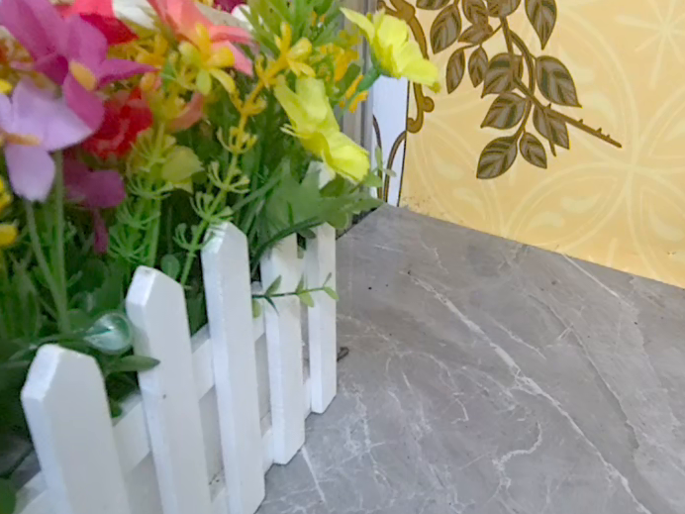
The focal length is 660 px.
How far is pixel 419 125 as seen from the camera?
1.839ft

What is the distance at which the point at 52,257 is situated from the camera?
0.188 meters

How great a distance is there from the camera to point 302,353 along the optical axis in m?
0.321

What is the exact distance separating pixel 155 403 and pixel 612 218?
40.5cm

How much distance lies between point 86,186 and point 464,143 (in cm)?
38.8

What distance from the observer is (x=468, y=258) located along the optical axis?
48.9cm

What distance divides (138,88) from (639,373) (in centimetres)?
30.1

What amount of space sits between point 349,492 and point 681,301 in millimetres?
296

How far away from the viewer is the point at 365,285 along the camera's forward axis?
0.447 meters

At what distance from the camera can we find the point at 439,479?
29.5cm

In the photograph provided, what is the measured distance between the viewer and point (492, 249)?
504 mm

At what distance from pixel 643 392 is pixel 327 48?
25.2 cm

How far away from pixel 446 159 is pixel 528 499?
32.7 centimetres

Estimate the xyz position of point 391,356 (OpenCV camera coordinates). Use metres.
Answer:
(0.030, 0.053, 0.379)

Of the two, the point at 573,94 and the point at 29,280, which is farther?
the point at 573,94

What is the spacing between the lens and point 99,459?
187mm

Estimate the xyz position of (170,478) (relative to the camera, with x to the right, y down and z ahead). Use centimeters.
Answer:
(-5.2, 6.7, 22.1)

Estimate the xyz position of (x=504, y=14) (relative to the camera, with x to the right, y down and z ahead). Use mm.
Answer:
(122, -164, 497)

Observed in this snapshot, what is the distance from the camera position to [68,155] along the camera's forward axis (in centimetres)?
19.7
